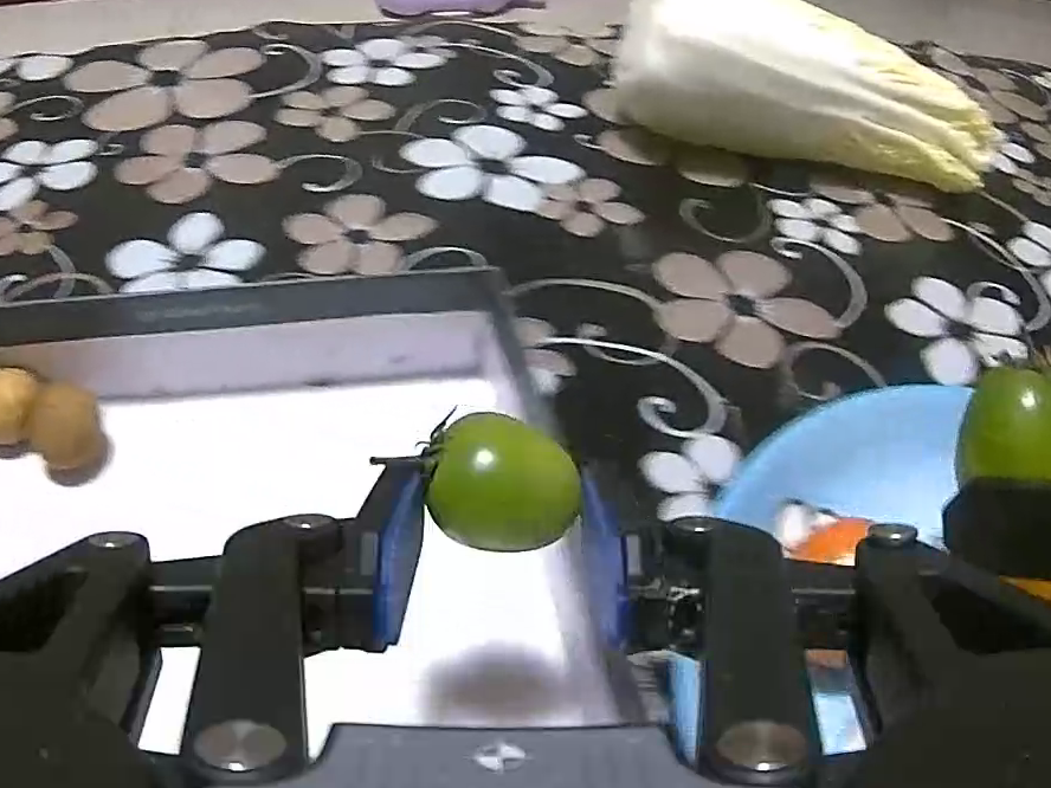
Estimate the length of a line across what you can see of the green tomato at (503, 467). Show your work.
Real size ~ 2.6 cm
Edge pixels: (503, 414), (503, 553)
Size in pixels = 553 - 414 = 139 px
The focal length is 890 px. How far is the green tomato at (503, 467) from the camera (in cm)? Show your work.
Distance = focal length * real size / size in pixels = 890 * 2.6 / 139 = 16.6 cm
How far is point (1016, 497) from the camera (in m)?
0.130
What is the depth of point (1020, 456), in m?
0.141
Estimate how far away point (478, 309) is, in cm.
26.7
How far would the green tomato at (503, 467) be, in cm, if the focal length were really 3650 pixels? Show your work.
Distance = focal length * real size / size in pixels = 3650 * 2.6 / 139 = 68.3 cm
